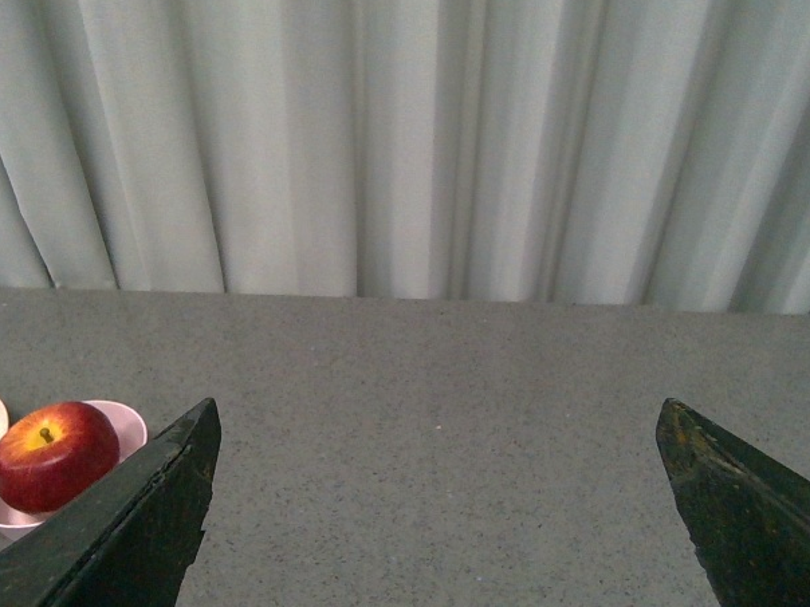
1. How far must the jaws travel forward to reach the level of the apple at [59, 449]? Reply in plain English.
18.8 centimeters more.
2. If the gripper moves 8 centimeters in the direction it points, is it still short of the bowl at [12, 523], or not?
yep
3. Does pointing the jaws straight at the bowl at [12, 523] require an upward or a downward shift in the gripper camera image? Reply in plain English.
It's down.
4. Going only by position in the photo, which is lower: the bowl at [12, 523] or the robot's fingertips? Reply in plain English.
The bowl at [12, 523] is lower in the photo.
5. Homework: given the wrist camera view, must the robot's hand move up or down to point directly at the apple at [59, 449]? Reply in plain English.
Needs to go down.
